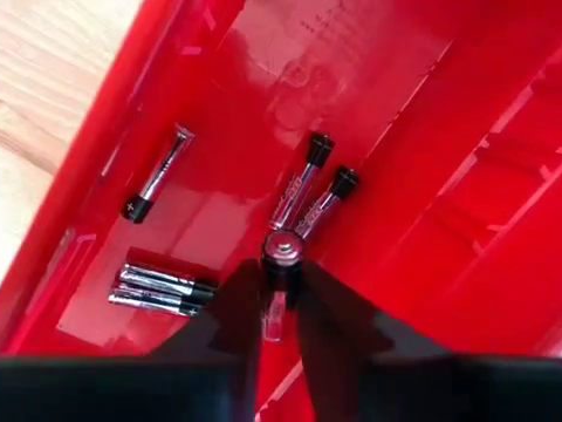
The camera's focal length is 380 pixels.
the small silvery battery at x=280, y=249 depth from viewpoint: 95 mm
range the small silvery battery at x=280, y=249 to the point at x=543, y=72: 99 mm
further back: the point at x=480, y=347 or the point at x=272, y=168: the point at x=272, y=168
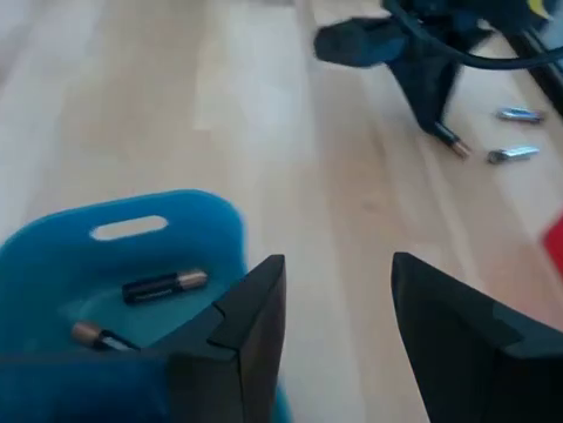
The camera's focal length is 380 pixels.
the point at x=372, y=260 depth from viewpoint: 243 mm
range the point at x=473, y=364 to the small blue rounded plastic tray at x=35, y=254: 181 mm
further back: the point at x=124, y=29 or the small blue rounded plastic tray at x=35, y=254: the point at x=124, y=29
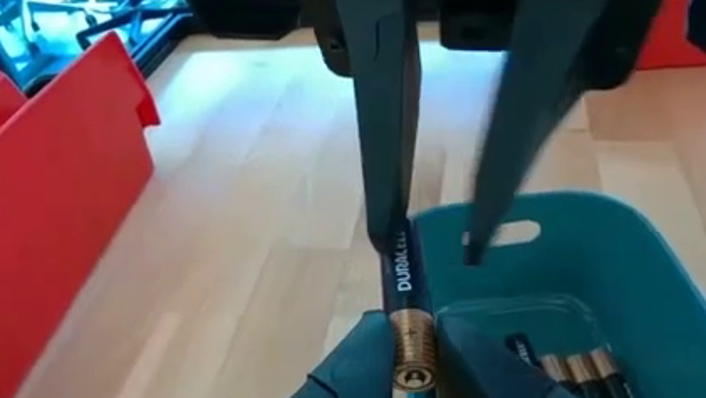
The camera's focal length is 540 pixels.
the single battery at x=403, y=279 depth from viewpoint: 106 mm
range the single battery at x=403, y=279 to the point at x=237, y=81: 417 mm
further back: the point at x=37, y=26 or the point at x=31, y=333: the point at x=37, y=26
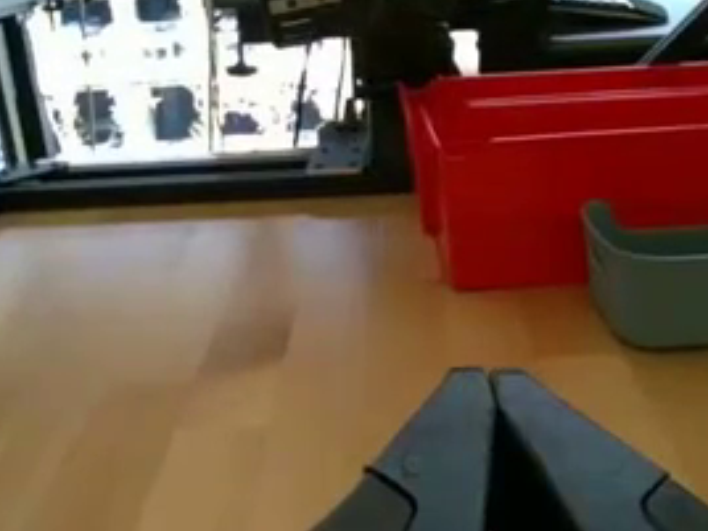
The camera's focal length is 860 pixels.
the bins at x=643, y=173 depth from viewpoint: 507 mm
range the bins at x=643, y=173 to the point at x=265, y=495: 295 mm
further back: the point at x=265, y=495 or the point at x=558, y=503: the point at x=265, y=495
